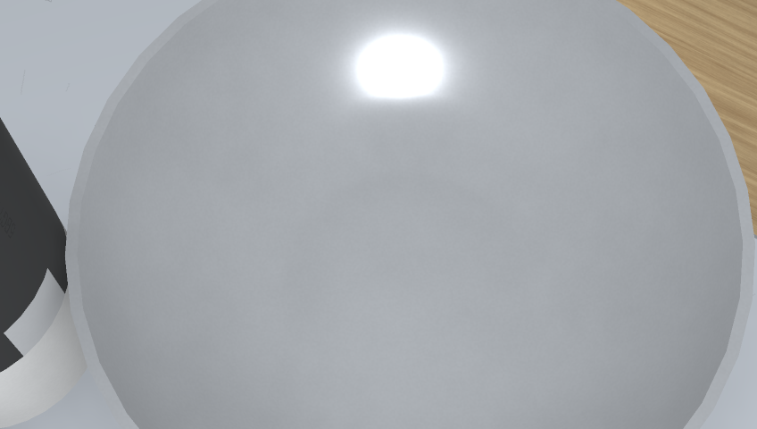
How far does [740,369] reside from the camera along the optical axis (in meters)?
0.36

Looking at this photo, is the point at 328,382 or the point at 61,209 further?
the point at 61,209

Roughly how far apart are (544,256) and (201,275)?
0.314ft

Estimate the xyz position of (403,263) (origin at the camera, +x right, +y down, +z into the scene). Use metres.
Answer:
(0.007, 0.014, 0.370)

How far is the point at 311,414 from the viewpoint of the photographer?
35.2cm

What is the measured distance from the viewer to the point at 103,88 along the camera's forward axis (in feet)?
1.30

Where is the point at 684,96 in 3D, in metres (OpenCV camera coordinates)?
(0.079, -0.031, 0.342)

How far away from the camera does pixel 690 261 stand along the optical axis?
0.34 m

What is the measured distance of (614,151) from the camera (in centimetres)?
36.4

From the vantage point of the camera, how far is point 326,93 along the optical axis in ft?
1.24

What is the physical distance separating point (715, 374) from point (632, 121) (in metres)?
0.08

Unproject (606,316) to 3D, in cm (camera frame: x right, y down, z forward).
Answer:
(6.2, 2.8, 35.5)

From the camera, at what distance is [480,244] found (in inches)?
14.64

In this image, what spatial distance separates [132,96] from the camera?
34.3cm

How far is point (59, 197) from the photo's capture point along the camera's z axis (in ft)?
1.26

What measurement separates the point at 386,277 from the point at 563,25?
3.34 inches

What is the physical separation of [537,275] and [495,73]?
0.06m

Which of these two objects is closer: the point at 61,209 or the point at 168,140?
the point at 168,140

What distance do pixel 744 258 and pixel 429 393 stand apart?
0.09m

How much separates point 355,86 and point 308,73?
14mm
